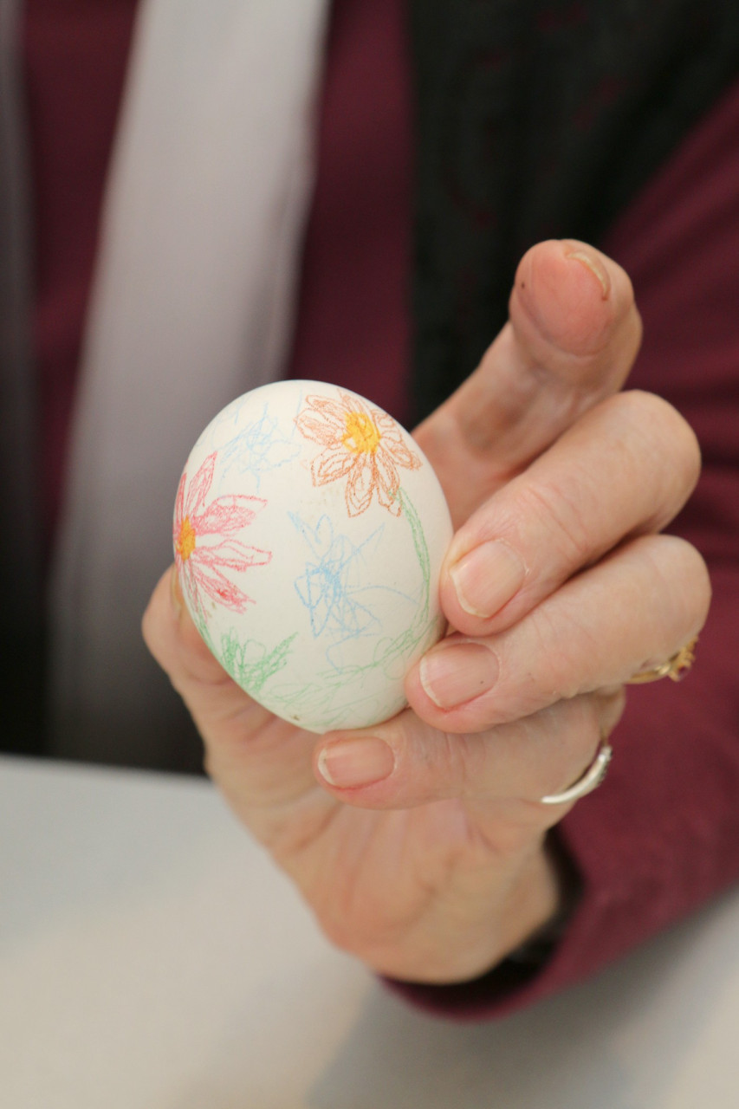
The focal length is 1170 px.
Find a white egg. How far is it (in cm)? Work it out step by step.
Position in the image: (311, 550)
Edges: (281, 384), (344, 727)
Size in the image = sqrt((344 - 281)^2 + (727 - 384)^2) = 349 px
Physical size: about 5.6 cm
Depth = focal length * physical size / size in the image = 1170 * 5.6 / 349 = 18.8 cm
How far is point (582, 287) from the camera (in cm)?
19.0
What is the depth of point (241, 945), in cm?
25.4
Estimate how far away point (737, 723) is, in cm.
26.5
